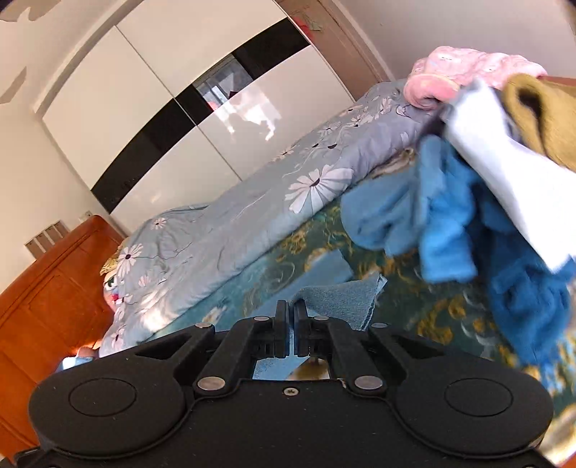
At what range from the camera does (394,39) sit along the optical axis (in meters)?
2.08

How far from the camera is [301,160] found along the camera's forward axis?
1.12 metres

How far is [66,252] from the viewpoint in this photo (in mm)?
1186

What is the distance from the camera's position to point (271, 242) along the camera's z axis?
0.68 meters

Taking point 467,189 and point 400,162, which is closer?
point 467,189

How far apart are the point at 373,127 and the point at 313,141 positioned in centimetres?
67.3

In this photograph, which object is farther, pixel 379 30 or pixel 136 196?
pixel 379 30

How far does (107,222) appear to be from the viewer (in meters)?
1.68

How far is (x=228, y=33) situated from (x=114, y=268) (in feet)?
5.58

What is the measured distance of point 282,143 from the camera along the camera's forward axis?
183.2 cm

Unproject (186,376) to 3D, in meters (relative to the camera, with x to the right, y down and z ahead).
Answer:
(-0.030, 0.038, 0.064)

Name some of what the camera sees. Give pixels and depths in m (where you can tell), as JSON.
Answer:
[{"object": "wooden headboard", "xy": [46, 287]}, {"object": "white garment", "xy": [504, 166]}, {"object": "bedspread", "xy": [414, 309], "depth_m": 0.287}]

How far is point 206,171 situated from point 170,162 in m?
0.29

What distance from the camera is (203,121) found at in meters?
1.70

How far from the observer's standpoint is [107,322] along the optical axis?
1.19 metres

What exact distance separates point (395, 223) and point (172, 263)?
3.524ft

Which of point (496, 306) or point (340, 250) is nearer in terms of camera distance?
point (496, 306)

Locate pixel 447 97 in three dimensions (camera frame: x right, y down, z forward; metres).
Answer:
(0.369, -0.344, 0.494)
